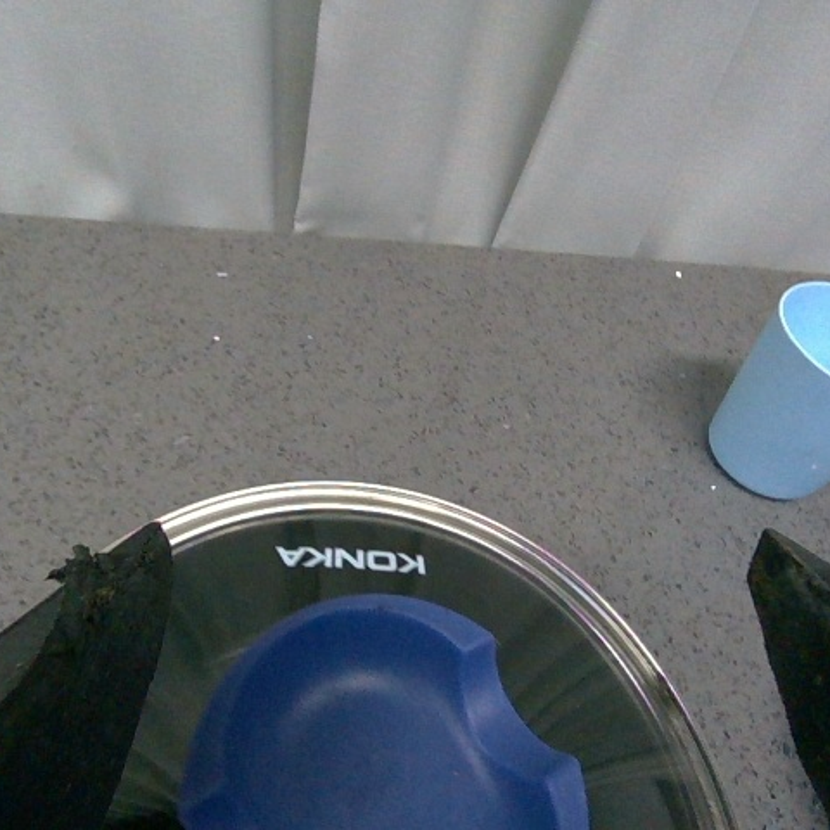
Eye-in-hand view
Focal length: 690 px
Query: Which way must you shift to be aligned with the cup at pixel (803, 407): left or right? Tell me briefly.
Result: Going by the photo, right.
Query: How far must I push the gripper forward so the fingertips line up with the cup at pixel (803, 407)? Tell me briefly.
Result: 17.5 centimetres forward.
